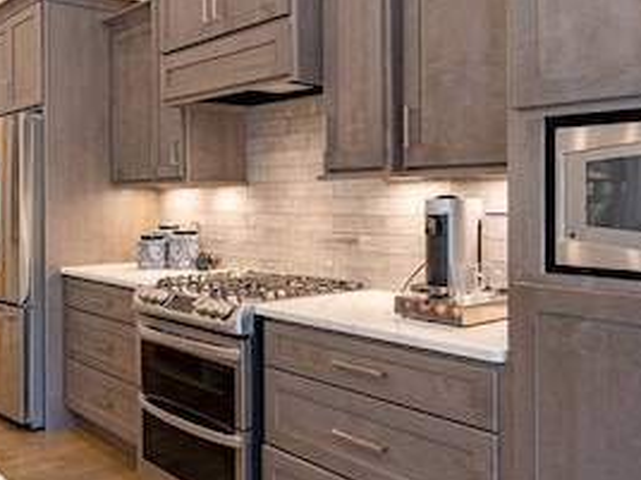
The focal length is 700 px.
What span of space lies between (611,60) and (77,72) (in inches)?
117

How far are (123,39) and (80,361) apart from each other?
5.96ft

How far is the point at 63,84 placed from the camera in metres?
3.73

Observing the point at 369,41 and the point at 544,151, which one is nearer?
the point at 544,151

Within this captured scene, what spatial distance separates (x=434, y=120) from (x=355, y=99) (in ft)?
1.05

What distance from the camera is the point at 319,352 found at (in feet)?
7.73

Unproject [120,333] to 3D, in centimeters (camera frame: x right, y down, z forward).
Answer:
(-100, 46, 341)

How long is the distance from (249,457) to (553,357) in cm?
123

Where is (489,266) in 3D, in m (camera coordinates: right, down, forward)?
(0.59, 0.09, 2.65)

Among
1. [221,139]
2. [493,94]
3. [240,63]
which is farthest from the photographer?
[221,139]

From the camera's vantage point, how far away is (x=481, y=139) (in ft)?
7.35

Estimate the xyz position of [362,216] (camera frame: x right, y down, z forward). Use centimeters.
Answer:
(16, -11, 306)

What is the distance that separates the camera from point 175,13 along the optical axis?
3059 millimetres

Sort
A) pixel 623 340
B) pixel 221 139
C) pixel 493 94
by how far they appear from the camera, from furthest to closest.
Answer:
1. pixel 221 139
2. pixel 493 94
3. pixel 623 340

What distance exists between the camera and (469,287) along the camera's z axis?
7.90 feet

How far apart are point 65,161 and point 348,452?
2389 mm

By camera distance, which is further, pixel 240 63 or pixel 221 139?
pixel 221 139

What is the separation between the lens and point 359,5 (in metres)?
2.46

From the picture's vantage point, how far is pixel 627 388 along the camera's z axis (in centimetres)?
170

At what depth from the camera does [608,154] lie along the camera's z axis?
1728 millimetres

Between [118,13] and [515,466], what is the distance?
10.5 ft

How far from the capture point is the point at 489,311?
85.8 inches

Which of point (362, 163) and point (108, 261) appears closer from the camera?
point (362, 163)
